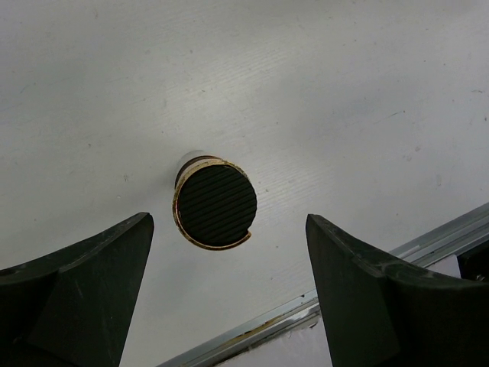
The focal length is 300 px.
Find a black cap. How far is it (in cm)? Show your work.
Position in the image: (218, 196)
Opposite edges: (216, 165), (216, 248)
Apparent span = 248 − 165 = 83 px
Physical span ≈ 3.9 cm
Depth = focal length × physical span ÷ apparent span = 300 × 3.9 ÷ 83 = 14.1 cm
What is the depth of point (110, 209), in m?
0.296
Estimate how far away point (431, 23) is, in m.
0.333
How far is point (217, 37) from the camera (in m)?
0.292
